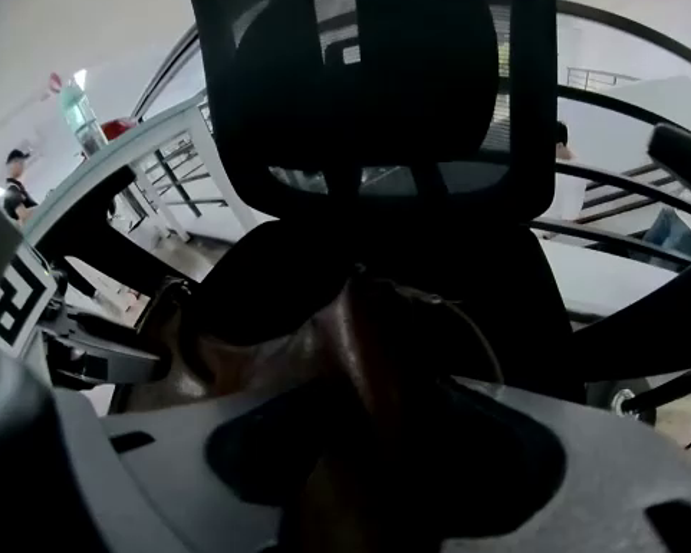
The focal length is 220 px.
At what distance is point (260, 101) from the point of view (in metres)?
0.232

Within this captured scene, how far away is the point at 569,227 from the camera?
399mm

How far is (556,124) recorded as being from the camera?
116mm

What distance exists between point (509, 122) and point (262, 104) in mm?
293

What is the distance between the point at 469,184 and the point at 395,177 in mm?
89

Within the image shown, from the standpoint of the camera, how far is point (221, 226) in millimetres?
1318

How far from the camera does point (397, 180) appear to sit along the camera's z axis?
24.9 centimetres

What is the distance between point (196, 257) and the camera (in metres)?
1.322

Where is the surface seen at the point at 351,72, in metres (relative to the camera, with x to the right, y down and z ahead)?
(-0.002, -0.217, 0.179)

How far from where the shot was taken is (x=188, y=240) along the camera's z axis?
1.545m

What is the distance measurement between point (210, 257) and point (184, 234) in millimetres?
549

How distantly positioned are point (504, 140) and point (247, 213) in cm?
87.8

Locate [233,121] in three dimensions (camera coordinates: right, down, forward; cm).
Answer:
(-16.6, -21.7, 25.7)

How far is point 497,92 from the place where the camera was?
13.3cm

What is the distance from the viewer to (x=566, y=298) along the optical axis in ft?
1.473

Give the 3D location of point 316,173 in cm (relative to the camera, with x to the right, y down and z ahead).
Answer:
(-4.2, -14.2, 28.3)
